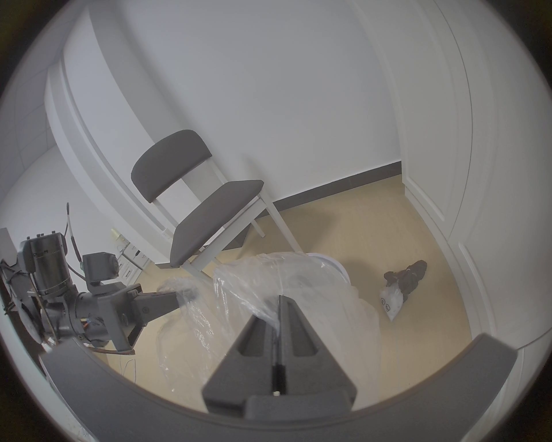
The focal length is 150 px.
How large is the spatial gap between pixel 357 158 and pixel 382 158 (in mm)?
164

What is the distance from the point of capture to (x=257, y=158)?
882mm

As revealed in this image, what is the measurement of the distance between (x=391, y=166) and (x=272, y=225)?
872 mm

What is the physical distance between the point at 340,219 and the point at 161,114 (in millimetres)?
1215

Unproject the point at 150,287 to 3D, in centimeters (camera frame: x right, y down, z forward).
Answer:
(-149.2, 78.3, 134.2)

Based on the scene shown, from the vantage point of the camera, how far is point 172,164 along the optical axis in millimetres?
572

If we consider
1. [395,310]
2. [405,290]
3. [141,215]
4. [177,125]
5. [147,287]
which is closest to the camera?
[405,290]

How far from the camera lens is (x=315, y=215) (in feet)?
2.94

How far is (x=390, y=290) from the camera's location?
362 millimetres

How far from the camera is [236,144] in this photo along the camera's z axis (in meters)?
0.83

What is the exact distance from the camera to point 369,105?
0.56 meters

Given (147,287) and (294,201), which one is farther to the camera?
(147,287)

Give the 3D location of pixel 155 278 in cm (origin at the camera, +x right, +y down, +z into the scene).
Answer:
(-146.8, 68.8, 143.3)

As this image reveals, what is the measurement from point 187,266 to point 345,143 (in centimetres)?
92.5

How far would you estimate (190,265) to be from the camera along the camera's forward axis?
15.62 inches

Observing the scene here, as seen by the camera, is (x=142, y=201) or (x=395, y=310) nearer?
(x=395, y=310)

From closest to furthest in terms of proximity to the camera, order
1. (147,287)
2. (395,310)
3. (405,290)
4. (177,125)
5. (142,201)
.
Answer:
(405,290)
(395,310)
(177,125)
(142,201)
(147,287)

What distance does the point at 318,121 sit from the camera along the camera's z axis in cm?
68.0

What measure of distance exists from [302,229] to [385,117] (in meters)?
0.79

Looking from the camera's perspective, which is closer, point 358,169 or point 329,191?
point 358,169

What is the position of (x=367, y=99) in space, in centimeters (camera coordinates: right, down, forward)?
(46.0, -61.3, 54.6)

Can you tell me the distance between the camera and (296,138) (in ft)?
2.51

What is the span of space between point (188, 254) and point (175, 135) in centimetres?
57.9
